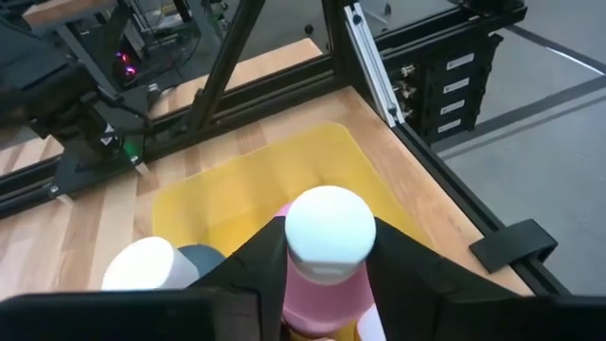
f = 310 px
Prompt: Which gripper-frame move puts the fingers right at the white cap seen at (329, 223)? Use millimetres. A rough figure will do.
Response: 3 mm left, 10 mm up, 15 mm back

